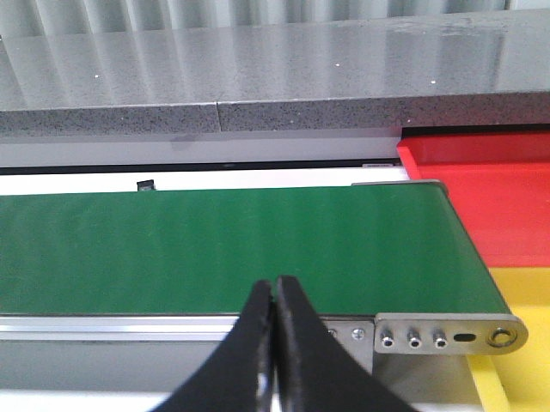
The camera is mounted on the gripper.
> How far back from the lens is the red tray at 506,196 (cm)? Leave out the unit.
45.7
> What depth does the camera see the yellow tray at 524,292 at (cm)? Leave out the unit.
32.2
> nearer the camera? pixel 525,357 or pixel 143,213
pixel 525,357
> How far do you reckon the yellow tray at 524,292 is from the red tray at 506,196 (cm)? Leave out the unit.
16.4
